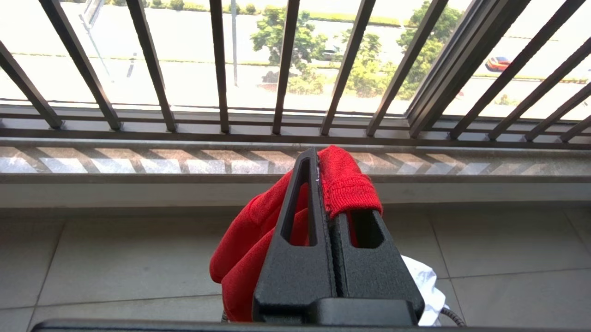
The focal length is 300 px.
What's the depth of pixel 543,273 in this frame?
about 1.063 m
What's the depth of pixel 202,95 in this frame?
about 0.744 m
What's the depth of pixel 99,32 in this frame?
about 0.568 m
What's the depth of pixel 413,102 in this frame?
about 0.859 m
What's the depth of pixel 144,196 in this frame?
about 0.843 m
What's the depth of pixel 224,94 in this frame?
about 0.671 m
